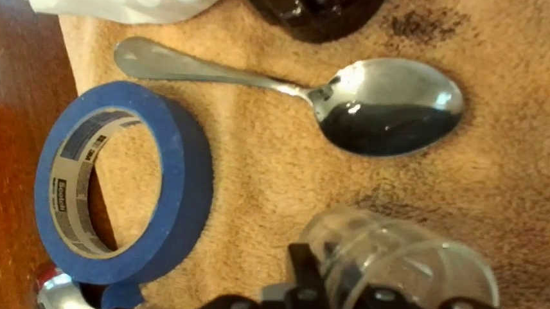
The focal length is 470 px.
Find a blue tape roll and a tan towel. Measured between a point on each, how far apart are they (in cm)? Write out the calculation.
Blue tape roll: pixel (116, 105), depth: about 24.8 cm
Tan towel: pixel (522, 187), depth: about 17.8 cm
Difference in the image plane: about 17.7 cm
Depth difference = 24.8 - 17.8 = 7.0 cm
Straight-line distance = sqrt(difference in the image plane^2 + depth difference^2) = sqrt(17.7^2 + 7.0^2) = 19.0 cm
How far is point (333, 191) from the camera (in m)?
0.213
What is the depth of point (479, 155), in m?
0.187
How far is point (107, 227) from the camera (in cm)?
28.2
